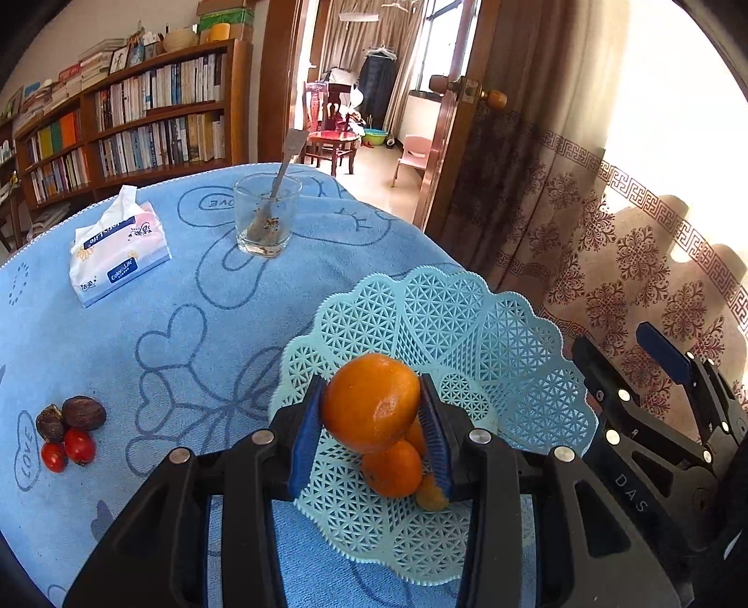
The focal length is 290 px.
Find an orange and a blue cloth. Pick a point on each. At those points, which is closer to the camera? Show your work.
Orange: pixel (370, 401), depth ≈ 9.9 cm
Blue cloth: pixel (180, 351), depth ≈ 19.8 cm
Depths: 9.9 < 19.8
Closer: orange
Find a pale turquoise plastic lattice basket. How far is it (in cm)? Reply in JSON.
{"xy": [492, 359], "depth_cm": 22.1}
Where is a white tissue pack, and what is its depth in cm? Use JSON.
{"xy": [136, 252], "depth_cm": 22.4}
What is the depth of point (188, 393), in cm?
17.7
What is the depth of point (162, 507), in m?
0.04
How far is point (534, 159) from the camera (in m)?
0.64
